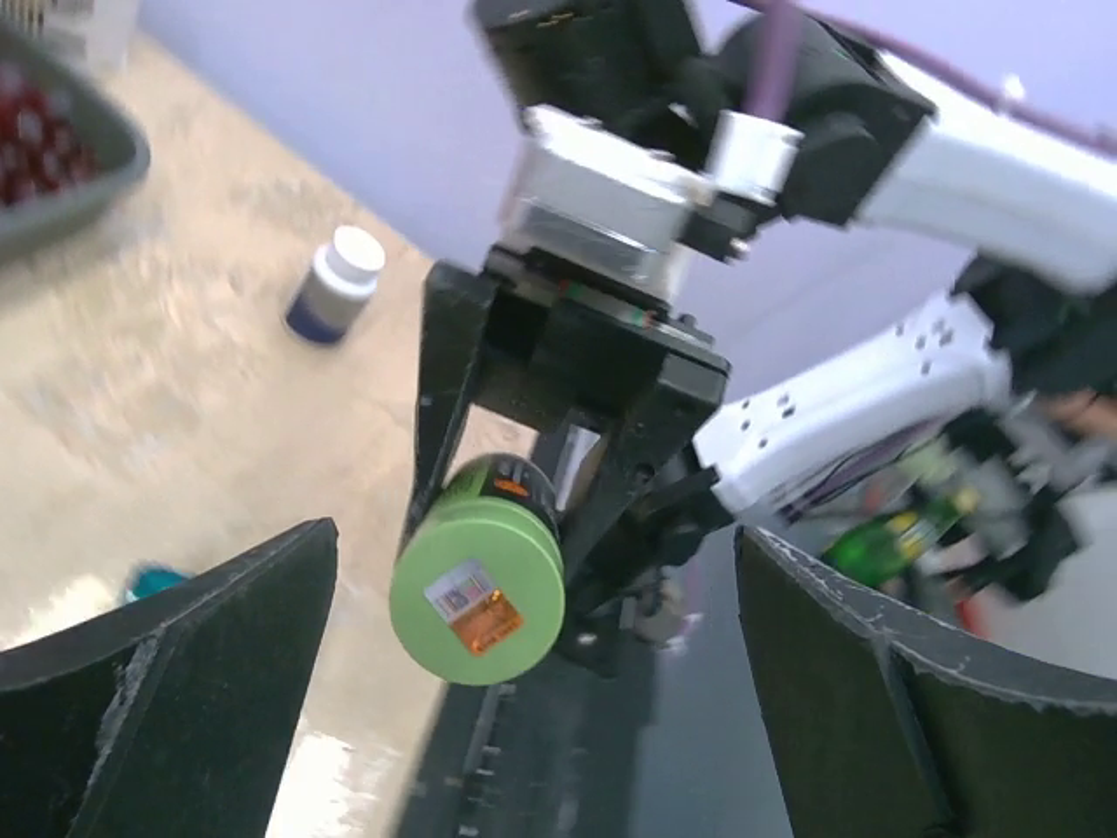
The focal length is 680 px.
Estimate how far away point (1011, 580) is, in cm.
155.0
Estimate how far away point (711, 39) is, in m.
0.583
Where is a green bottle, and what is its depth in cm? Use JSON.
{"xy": [875, 550], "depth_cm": 78.4}
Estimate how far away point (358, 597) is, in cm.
42.4
